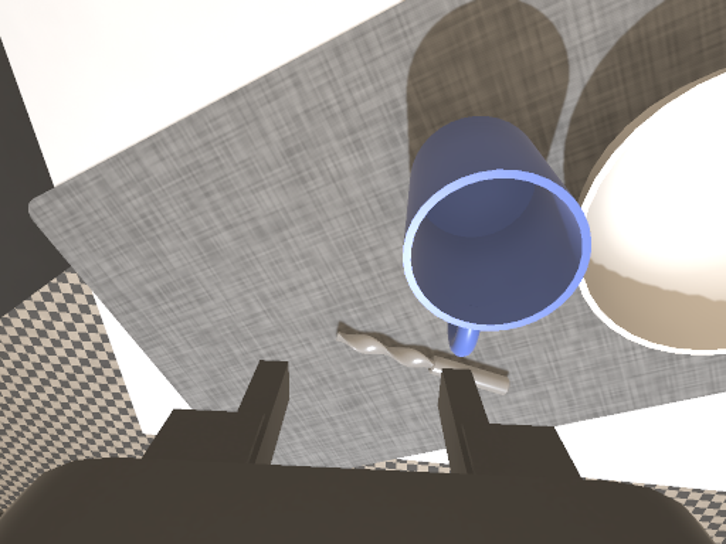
Input: Could you check which is nearer to the camera, the surface at (574,384) or the mug at pixel (489,231)? Answer in JSON.
Output: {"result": "mug at pixel (489,231)"}
Input: Say whether the surface at (660,71) sits closer to the lens than the surface at (19,220) does. Answer in JSON.
Output: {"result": true}
Input: Please report the distance between the lens and the bowl at pixel (662,224). [centimeters] Answer in JSON.
Output: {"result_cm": 24}
Input: is the surface at (119,437) nearer to camera compared to the surface at (460,133)
Answer in JSON.
Output: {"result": false}
Input: Please report the distance between the lens and the surface at (533,37). [centimeters] Answer in JSON.
Output: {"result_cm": 21}
Input: From this vantage point, how far off is the surface at (48,468)? [centimeters] Answer in JSON.
Output: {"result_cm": 154}
